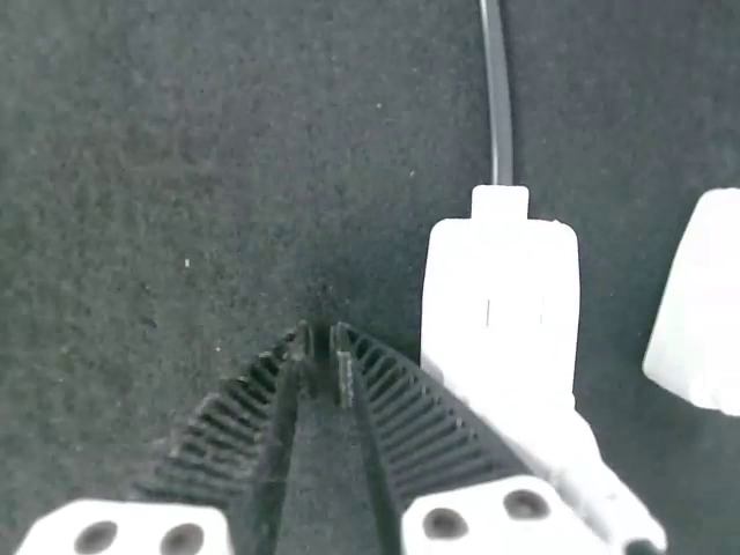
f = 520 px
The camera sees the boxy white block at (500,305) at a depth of 10.4 centimetres.
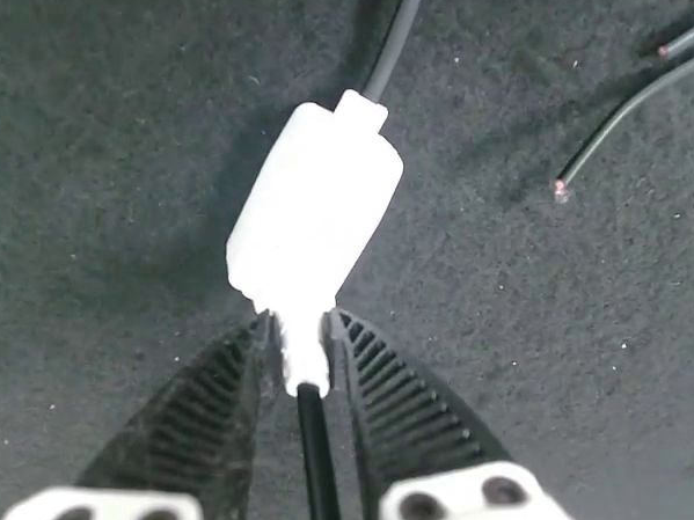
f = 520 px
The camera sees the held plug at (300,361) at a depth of 12.1 centimetres.
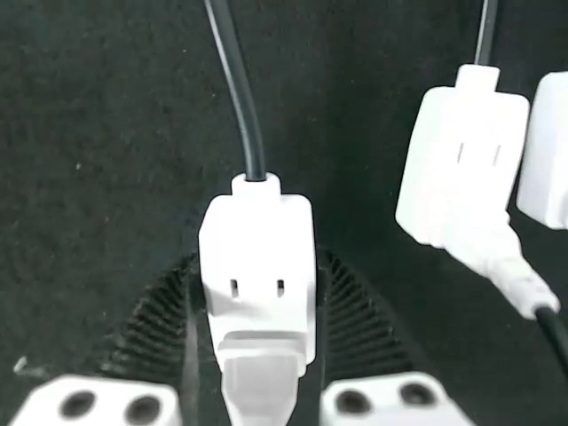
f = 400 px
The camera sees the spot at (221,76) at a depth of 13.3 centimetres.
